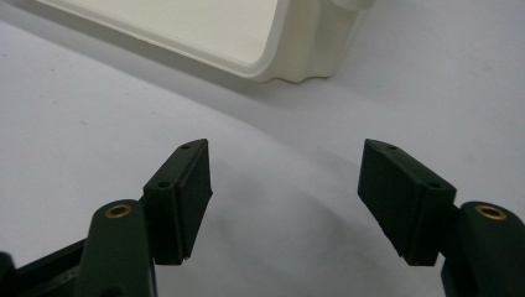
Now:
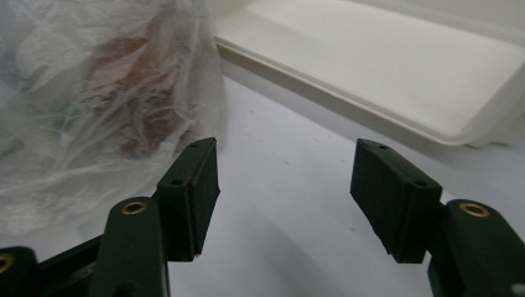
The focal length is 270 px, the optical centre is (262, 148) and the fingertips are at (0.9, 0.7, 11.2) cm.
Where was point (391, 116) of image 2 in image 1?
[194, 54]
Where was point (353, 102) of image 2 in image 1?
[157, 43]
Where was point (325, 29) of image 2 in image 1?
out of view
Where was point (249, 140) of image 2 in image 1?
[41, 102]
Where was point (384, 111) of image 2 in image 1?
[186, 49]
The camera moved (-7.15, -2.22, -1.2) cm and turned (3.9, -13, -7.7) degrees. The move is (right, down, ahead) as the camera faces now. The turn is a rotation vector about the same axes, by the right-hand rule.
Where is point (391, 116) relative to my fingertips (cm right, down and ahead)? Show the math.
Same point in image 1: (194, 54)
Lens distortion: small
Without the rotation = (194, 54) rotated by (-3.9, 13, 7.7) degrees = (269, 72)
Shift in x = 269 - 391 = -122 px
Pixels from centre = 269 - 262 = 7 px
Depth = (focal length * move right - pixels from centre * move ahead) / shift = (270 * (-7.15) - 7 * (-1.2)) / (-122) = (-1930.5 - (-8.4)) / (-122) = -1922.1 / (-122) = 15.8 cm
Right of the camera = (x - centre x) * depth / focal length = (391 - 262) * 15.8 / 270 = 7.5 cm
Down from the camera = (y - centre y) * depth / focal length = (116 - 148) * 15.8 / 270 = -1.9 cm
From the fingertips = (right, down, depth) - fingertips = (7.5, -1.9, 15.8) - (0.9, 0.7, 11.2) = (6.6, -2.6, 4.6) cm
Between the fingers? no
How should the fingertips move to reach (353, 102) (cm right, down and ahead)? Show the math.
Same point in image 1: (157, 43)
Lens distortion: small
Without the rotation = (157, 43) rotated by (-3.9, 13, 7.7) degrees = (237, 60)
Shift in x = 237 - 353 = -116 px
Pixels from centre = 237 - 262 = -25 px
Depth = (focal length * move right - pixels from centre * move ahead) / shift = (270 * (-7.15) - (-25) * (-1.2)) / (-116) = (-1930.5 - 30) / (-116) = -1960.5 / (-116) = 16.9 cm
Right of the camera = (x - centre x) * depth / focal length = (353 - 262) * 16.9 / 270 = 5.7 cm
Down from the camera = (y - centre y) * depth / focal length = (102 - 148) * 16.9 / 270 = -2.9 cm
From the fingertips = (right, down, depth) - fingertips = (5.7, -2.9, 16.9) - (0.9, 0.7, 11.2) = (4.8, -3.6, 5.7) cm
Between the fingers? no
